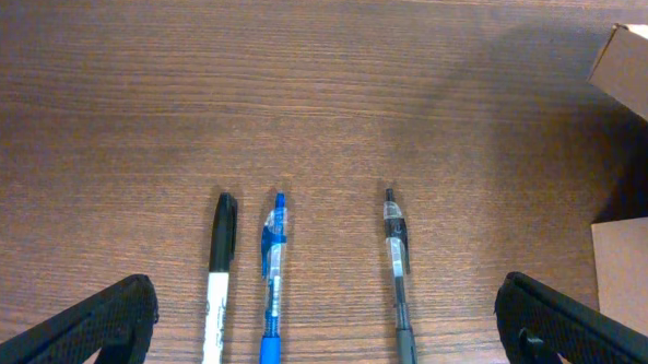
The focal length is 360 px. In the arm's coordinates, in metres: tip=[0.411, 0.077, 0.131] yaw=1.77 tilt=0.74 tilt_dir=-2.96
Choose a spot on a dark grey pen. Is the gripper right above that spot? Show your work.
Dark grey pen: at (395, 225)
Spot straight below the gripper: (326, 280)
Error right in the picture ≈ 0.045 m
Error up in the picture ≈ 0.035 m
Picture right, in the arm's axes = (cos(yaw), sin(yaw)) = (cos(1.77), sin(1.77)) = (-0.198, 0.980)
Picture up, in the arm's axes = (-sin(yaw), cos(yaw)) = (-0.980, -0.198)
Move = error right × picture right + error up × picture up = 0.045 × (-0.198, 0.980) + 0.035 × (-0.980, -0.198) = (-0.043, 0.037) m
Target = tip + move = (0.411, 0.077) + (-0.043, 0.037) = (0.368, 0.114) m
Length of the move = √((-0.043)² + 0.037²) = 0.057 m
Lined up (within 0.02 m)? 0.057 ≥ 0.02, so no
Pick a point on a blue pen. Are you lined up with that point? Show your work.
Blue pen: at (273, 238)
Spot straight below the gripper: (326, 280)
Error right in the picture ≈ -0.033 m
Error up in the picture ≈ 0.026 m
Picture right, in the arm's axes = (cos(yaw), sin(yaw)) = (cos(1.77), sin(1.77)) = (-0.198, 0.980)
Picture up, in the arm's axes = (-sin(yaw), cos(yaw)) = (-0.980, -0.198)
Move = error right × picture right + error up × picture up = -0.033 × (-0.198, 0.980) + 0.026 × (-0.980, -0.198) = (-0.019, -0.037) m
Target = tip + move = (0.411, 0.077) + (-0.019, -0.037) = (0.392, 0.040) m
Length of the move = √((-0.019)² + (-0.037)²) = 0.042 m
Lined up (within 0.02 m)? 0.042 ≥ 0.02, so no
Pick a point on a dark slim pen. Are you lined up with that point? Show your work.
Dark slim pen: at (225, 212)
Spot straight below the gripper: (326, 280)
Error right in the picture ≈ -0.065 m
Error up in the picture ≈ 0.042 m
Picture right, in the arm's axes = (cos(yaw), sin(yaw)) = (cos(1.77), sin(1.77)) = (-0.198, 0.980)
Picture up, in the arm's axes = (-sin(yaw), cos(yaw)) = (-0.980, -0.198)
Move = error right × picture right + error up × picture up = -0.065 × (-0.198, 0.980) + 0.042 × (-0.980, -0.198) = (-0.028, -0.072) m
Target = tip + move = (0.411, 0.077) + (-0.028, -0.072) = (0.383, 0.005) m
Length of the move = √((-0.028)² + (-0.072)²) = 0.077 m
Lined up (within 0.02 m)? 0.077 ≥ 0.02, so no
